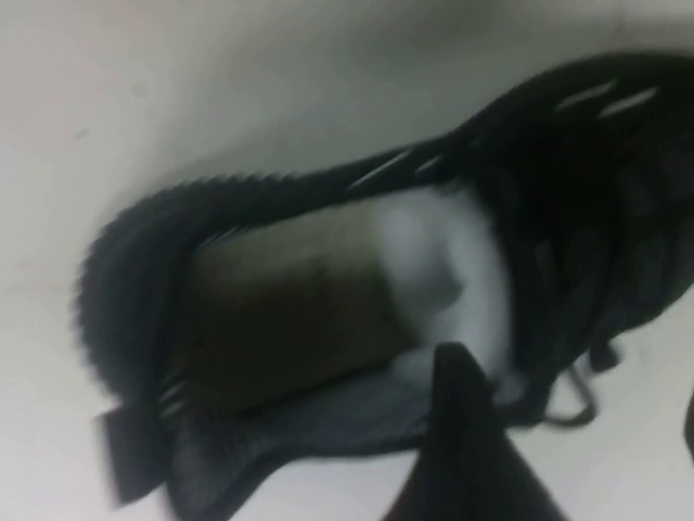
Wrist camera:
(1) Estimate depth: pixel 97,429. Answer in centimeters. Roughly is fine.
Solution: approx. 23 centimeters
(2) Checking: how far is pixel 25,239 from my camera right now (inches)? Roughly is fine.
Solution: approx. 9 inches
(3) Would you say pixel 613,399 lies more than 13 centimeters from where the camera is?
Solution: yes
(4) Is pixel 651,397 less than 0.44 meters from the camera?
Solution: yes
